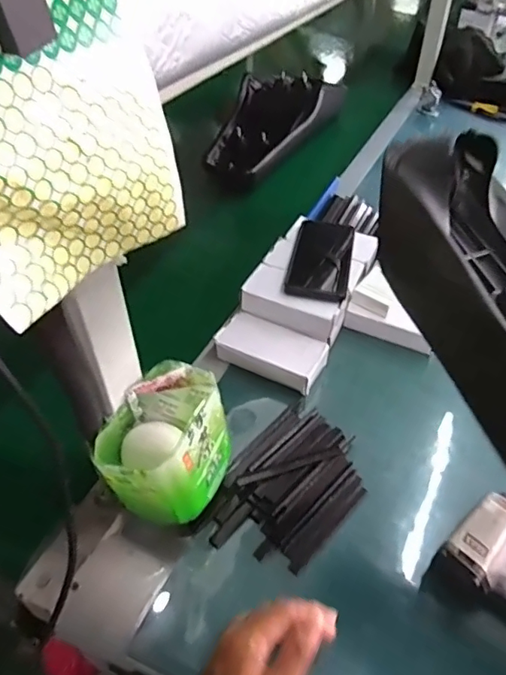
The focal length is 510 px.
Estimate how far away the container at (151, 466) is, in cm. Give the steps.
Endpoints: (164, 361), (164, 526)
Physical size ~ 14.0 cm
Apparent size = 526 - 361 = 165 px
Depth = focal length * physical size / apparent size = 510 * 14.0 / 165 = 43.3 cm
